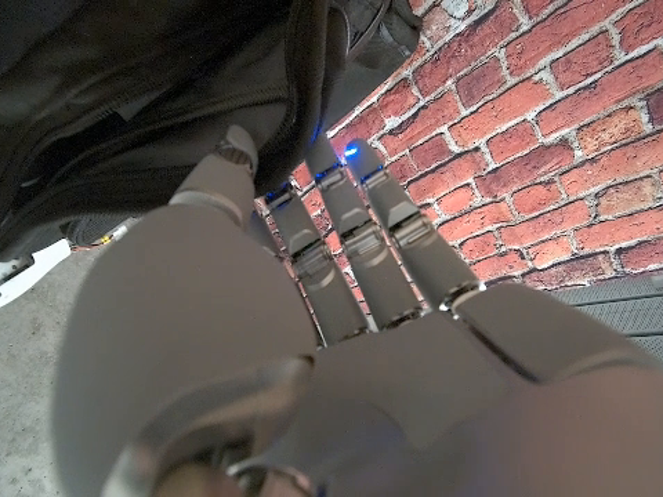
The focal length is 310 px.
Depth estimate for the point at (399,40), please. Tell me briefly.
Estimated at 34.0 centimeters.
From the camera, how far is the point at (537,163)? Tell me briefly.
It's about 68.2 centimeters away.
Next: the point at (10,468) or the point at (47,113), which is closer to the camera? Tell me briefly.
The point at (47,113) is nearer the lens.
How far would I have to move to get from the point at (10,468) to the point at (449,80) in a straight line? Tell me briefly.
Best guess: 120.9 centimeters.
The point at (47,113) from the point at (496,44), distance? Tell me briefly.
roughly 70.4 centimeters
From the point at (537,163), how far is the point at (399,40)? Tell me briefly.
It's about 50.0 centimeters.
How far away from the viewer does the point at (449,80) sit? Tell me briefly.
Depth: 65.5 centimeters.
